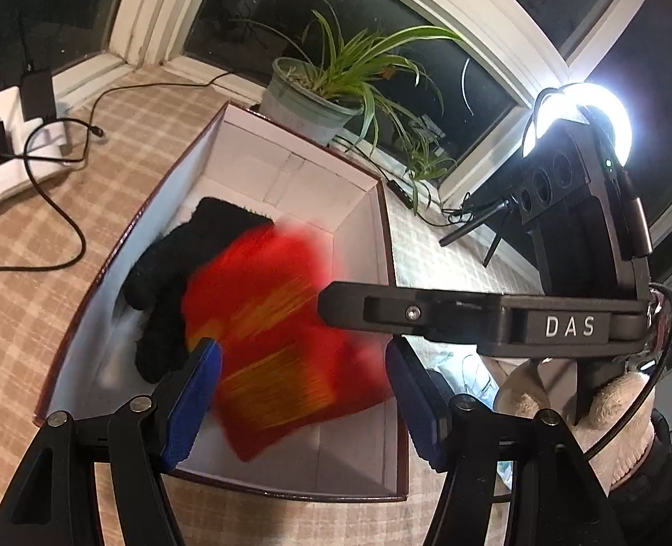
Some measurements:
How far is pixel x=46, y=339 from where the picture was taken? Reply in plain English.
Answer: Seen from the camera, pixel x=46, y=339 lies at a depth of 14.5 centimeters.
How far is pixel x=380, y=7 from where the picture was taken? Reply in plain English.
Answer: Seen from the camera, pixel x=380, y=7 lies at a depth of 37.7 centimeters.
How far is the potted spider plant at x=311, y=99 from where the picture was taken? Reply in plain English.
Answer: Seen from the camera, the potted spider plant at x=311, y=99 lies at a depth of 35.6 centimeters.
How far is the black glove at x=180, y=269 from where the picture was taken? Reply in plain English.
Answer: Seen from the camera, the black glove at x=180, y=269 lies at a depth of 22.3 centimeters.
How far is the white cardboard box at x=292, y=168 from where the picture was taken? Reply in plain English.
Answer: Seen from the camera, the white cardboard box at x=292, y=168 lies at a depth of 32.0 centimeters.
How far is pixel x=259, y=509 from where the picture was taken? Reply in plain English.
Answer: Seen from the camera, pixel x=259, y=509 lies at a depth of 17.4 centimeters.
